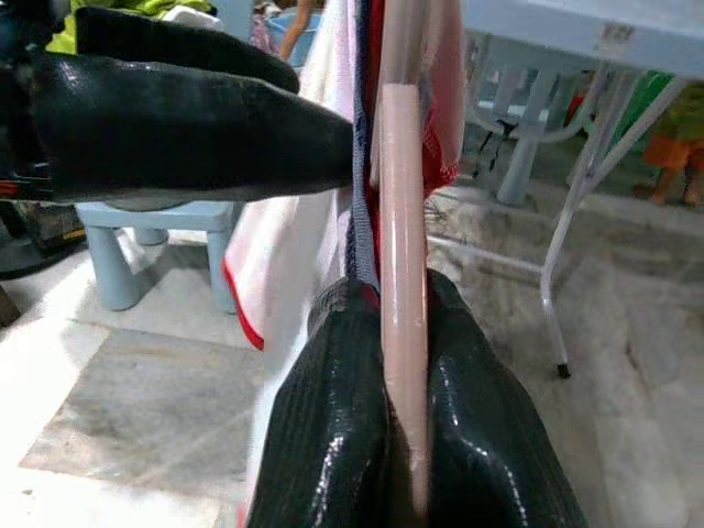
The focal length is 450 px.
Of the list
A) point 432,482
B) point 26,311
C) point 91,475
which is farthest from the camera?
point 26,311

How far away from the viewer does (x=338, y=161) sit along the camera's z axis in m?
0.110

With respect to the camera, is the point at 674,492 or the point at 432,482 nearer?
the point at 432,482

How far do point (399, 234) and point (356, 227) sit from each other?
3.4cm

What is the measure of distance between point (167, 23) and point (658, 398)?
1.205m

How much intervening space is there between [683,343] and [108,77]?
138.3 cm

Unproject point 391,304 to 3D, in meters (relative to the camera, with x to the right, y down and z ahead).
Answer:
(0.006, 0.006, 0.064)

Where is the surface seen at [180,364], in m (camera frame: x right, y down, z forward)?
(-0.369, 0.226, 0.959)

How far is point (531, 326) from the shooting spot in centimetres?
111.5

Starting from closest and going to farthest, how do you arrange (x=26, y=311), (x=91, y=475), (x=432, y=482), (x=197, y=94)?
1. (x=432, y=482)
2. (x=197, y=94)
3. (x=91, y=475)
4. (x=26, y=311)

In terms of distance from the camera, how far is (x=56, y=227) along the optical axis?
110.4cm

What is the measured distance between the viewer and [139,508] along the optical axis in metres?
0.776

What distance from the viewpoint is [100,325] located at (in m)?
1.009

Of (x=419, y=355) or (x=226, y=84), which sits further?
(x=226, y=84)

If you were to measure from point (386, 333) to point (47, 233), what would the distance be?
1.285m

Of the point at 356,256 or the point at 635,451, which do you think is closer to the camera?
the point at 356,256

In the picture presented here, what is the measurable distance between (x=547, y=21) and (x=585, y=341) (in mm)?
820

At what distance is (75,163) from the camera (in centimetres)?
9.0

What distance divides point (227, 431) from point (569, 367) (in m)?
0.757

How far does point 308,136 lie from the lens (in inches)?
4.12

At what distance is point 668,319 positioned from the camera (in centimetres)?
117.3

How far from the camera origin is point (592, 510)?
0.832 metres

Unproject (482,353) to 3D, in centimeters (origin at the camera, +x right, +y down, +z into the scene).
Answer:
(1.9, 1.3, 6.4)
